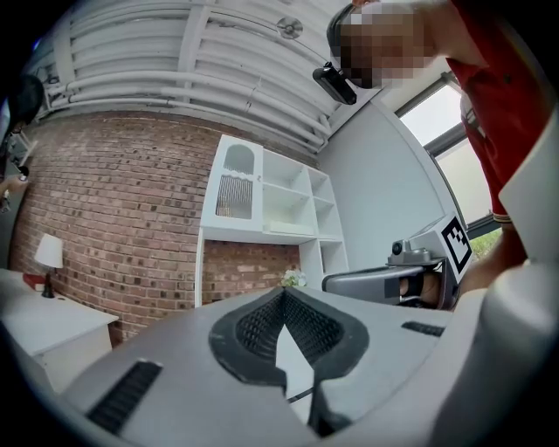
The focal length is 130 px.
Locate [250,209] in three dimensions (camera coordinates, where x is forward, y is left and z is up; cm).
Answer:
(68.6, 16.1, 7.2)

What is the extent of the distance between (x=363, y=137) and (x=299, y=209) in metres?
1.19

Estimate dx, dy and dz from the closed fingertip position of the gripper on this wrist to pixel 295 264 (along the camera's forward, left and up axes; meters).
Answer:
(0.971, -0.119, -0.306)

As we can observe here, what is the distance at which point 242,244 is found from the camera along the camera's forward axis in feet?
3.02

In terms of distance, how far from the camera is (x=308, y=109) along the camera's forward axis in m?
1.44

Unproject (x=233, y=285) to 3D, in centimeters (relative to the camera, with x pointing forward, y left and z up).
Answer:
(80.0, 31.1, -42.1)

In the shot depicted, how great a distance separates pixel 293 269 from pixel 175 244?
2.888 ft

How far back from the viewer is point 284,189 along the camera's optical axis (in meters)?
0.88

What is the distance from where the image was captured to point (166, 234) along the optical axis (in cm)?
69.1

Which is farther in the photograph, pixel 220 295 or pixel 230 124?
pixel 230 124

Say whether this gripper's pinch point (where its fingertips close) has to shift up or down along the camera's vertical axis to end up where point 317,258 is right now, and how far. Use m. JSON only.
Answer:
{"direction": "down", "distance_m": 0.191}

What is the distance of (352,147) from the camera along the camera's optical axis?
1.35 meters

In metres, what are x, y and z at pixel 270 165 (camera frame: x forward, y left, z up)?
(1.065, 0.087, 0.486)

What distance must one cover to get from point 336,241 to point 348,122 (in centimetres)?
163.7

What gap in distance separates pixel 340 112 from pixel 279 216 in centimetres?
165.3

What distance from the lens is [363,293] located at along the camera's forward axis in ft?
0.36

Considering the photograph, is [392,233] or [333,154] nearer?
[392,233]

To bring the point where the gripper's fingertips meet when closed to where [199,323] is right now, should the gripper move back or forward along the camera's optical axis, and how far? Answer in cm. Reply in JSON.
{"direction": "back", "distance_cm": 5.8}

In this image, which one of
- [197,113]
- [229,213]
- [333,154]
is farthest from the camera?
[333,154]

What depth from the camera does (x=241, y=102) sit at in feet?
3.35

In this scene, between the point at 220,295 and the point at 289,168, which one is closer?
the point at 220,295

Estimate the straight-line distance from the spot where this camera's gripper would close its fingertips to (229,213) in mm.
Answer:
586

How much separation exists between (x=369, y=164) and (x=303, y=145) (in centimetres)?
84.9

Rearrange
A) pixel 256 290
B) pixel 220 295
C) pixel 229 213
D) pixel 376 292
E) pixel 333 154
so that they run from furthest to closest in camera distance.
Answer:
pixel 333 154
pixel 256 290
pixel 220 295
pixel 229 213
pixel 376 292

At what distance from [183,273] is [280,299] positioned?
86.5 cm

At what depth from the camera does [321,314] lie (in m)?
0.06

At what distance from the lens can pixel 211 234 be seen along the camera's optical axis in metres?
0.67
